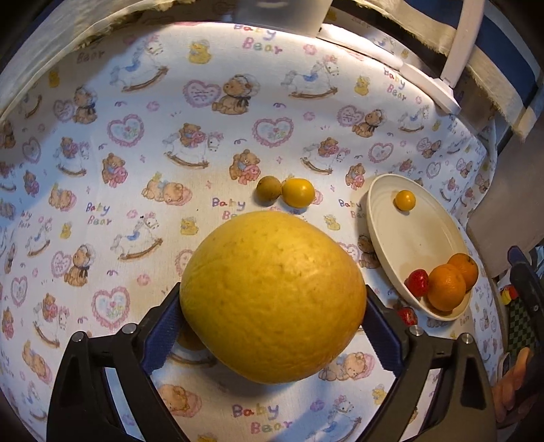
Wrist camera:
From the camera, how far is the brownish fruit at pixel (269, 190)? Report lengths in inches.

7.1 in.

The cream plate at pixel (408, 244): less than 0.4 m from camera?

Yep.

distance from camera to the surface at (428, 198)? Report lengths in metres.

0.243 m.

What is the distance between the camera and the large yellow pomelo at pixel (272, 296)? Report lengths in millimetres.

61 mm.

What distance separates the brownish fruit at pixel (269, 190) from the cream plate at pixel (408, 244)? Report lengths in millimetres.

168 mm.

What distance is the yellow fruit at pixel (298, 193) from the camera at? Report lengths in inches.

7.2 in.

